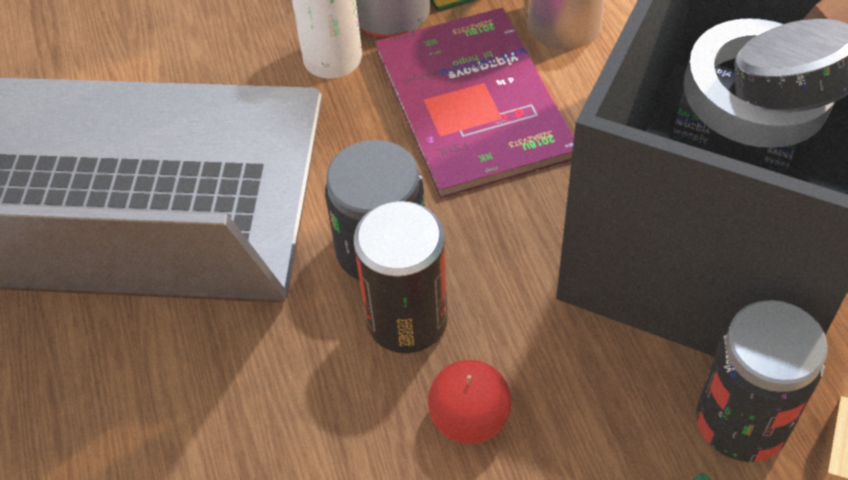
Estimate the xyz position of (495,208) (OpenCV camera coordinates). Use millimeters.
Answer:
(62, -27, 965)

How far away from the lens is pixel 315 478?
0.827 metres

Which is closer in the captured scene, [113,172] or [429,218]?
[429,218]

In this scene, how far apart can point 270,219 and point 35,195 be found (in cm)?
21.3

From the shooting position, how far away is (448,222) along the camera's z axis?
0.958m

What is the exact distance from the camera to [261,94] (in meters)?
1.037

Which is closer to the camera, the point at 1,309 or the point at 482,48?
the point at 1,309

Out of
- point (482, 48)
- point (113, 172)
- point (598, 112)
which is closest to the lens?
point (598, 112)

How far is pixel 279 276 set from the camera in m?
0.918

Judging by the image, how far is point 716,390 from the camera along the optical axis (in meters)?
0.775

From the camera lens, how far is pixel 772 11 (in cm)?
95.6

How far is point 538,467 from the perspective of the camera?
32.48 inches

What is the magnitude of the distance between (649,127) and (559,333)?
0.233 m

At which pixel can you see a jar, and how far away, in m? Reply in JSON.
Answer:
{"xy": [761, 380], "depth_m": 0.725}

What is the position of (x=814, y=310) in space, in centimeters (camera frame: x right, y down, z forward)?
(27.3, 4.9, 77.3)

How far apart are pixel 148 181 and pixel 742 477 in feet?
1.821

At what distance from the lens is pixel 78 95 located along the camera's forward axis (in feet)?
3.428

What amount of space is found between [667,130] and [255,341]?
41.5 cm

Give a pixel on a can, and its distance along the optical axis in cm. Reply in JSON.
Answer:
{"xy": [795, 66], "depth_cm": 75.9}
